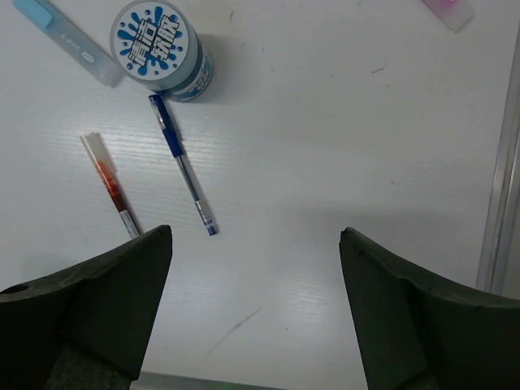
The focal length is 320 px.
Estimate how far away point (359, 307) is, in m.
0.116
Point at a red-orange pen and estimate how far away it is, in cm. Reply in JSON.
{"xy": [93, 142], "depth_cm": 31.7}
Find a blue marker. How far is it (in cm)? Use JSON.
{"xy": [158, 105], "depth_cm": 30.3}
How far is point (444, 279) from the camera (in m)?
0.086
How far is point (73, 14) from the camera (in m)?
0.308
